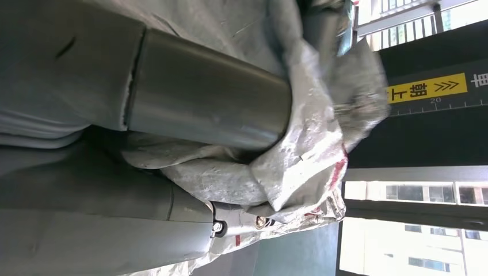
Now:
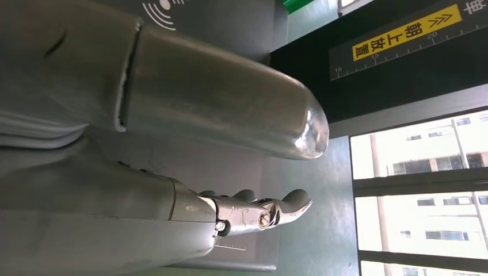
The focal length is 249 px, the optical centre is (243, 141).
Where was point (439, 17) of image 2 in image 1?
[445, 83]
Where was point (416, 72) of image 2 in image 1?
[414, 135]
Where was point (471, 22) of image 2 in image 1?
[476, 95]
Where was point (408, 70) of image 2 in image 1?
[407, 132]
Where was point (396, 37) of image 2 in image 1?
[400, 94]
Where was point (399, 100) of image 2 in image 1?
[393, 162]
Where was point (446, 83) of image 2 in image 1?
[442, 155]
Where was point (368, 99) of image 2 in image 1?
[362, 153]
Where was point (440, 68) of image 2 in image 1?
[439, 138]
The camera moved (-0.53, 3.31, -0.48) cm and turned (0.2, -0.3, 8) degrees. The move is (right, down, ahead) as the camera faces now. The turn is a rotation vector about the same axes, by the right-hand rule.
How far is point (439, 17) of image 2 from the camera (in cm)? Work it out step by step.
Match in image 1: (445, 83)
Lens distortion: small
With the camera's turn undone = (445, 83) rotated by (-0.2, 0.3, -8) degrees = (437, 56)
Parallax in y = 56 - 17 = 39 px
Pixels from centre = 56 - 141 = -85 px
Depth = (focal length * move down - pixels from centre * move ahead) / parallax = (249 * 3.31 - (-85) * (-0.48)) / 39 = (824.19 - 40.8) / 39 = 783.39 / 39 = 20.1 cm
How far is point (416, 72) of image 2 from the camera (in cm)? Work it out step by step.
Match in image 1: (414, 135)
Lens distortion: small
With the camera's turn undone = (414, 135) rotated by (-0.2, 0.3, -8) degrees = (413, 112)
Parallax in y = 112 - 72 = 40 px
Pixels from centre = 112 - 141 = -29 px
Depth = (focal length * move down - pixels from centre * move ahead) / parallax = (249 * 3.31 - (-29) * (-0.48)) / 40 = (824.19 - 13.92) / 40 = 810.27 / 40 = 20.3 cm
